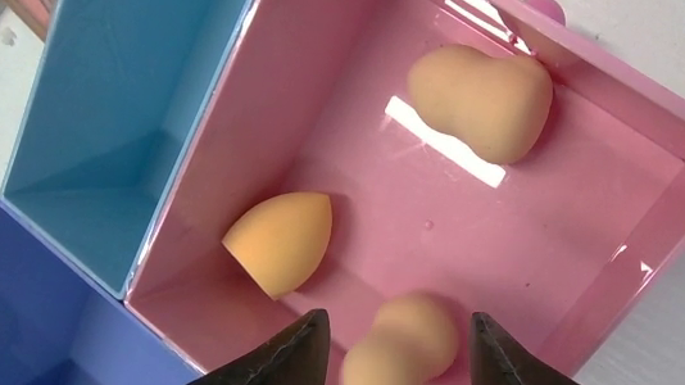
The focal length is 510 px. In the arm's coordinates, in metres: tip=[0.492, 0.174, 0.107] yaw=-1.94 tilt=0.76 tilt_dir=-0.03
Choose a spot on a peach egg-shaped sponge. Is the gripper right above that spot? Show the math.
Peach egg-shaped sponge: at (279, 241)
Spot straight below the gripper: (458, 273)
Error right in the picture: about -0.070 m
Error up in the picture: about 0.015 m
Picture right, in the arm's axes = (cos(yaw), sin(yaw)) = (cos(-1.94), sin(-1.94)) = (-0.361, -0.933)
Picture up, in the arm's axes = (-sin(yaw), cos(yaw)) = (0.933, -0.361)
Move = error right * picture right + error up * picture up = -0.070 * (-0.361, -0.933) + 0.015 * (0.933, -0.361) = (0.039, 0.060) m
Goal = tip + move = (0.492, 0.174) + (0.039, 0.060) = (0.531, 0.234) m
Distance to move = sqrt(0.039^2 + 0.060^2) = 0.072 m
Lined up (within 0.02 m)? 0.072 >= 0.02, so no
